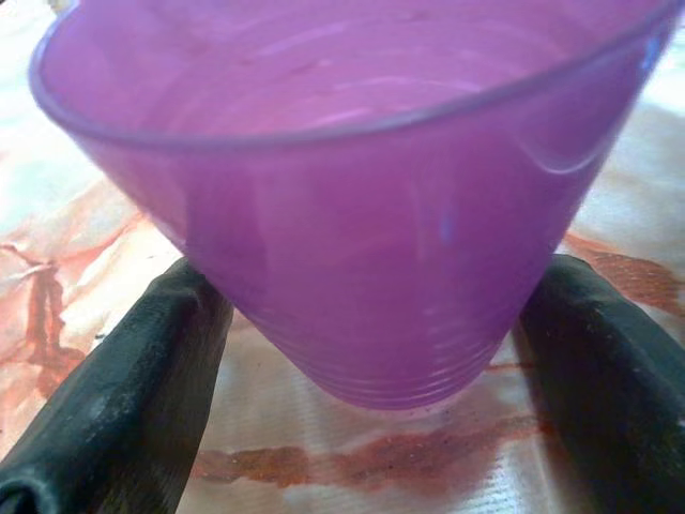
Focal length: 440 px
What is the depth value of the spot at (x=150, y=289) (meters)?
0.078 m

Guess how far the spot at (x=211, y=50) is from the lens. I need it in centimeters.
8.3 cm

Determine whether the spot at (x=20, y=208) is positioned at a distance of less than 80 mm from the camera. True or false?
false

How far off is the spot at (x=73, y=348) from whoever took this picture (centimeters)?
12.6 cm

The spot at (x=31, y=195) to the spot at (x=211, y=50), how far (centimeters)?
15.7 cm

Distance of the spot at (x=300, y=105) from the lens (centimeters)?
9.5 cm

